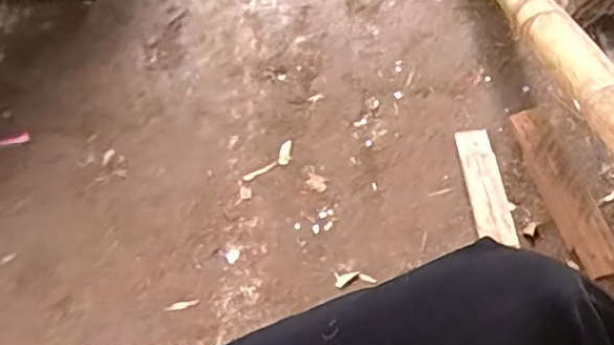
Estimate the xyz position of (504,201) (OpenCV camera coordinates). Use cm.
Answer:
(30.3, 4.4, 95.2)

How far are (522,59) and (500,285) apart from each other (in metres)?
0.904

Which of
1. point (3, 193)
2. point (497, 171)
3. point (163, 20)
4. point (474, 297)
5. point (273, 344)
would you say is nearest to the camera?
point (474, 297)

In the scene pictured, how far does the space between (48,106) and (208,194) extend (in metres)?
0.358

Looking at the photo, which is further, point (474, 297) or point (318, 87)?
point (318, 87)

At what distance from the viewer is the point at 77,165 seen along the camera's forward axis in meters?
1.152

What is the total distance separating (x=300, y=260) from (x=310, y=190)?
126mm

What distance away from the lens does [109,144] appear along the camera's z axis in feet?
3.784

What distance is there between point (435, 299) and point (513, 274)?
0.048m

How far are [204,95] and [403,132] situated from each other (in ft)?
1.196

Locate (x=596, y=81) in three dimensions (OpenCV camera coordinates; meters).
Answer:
(0.356, -0.112, 0.752)

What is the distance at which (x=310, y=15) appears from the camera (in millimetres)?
1319

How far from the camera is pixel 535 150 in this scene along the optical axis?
100.6 cm

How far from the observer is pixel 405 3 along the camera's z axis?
1.310m

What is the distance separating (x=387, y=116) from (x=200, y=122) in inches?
12.76

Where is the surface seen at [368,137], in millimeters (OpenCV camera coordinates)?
(109, -60, 1111)

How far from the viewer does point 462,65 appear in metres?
1.216

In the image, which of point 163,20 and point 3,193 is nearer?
point 3,193

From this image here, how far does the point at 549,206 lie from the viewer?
3.127 ft

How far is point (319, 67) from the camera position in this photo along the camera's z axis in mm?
1227

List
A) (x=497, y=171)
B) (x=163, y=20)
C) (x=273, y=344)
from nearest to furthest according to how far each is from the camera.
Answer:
(x=273, y=344), (x=497, y=171), (x=163, y=20)

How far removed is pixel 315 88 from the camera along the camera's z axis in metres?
1.197

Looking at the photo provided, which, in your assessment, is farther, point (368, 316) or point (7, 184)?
point (7, 184)
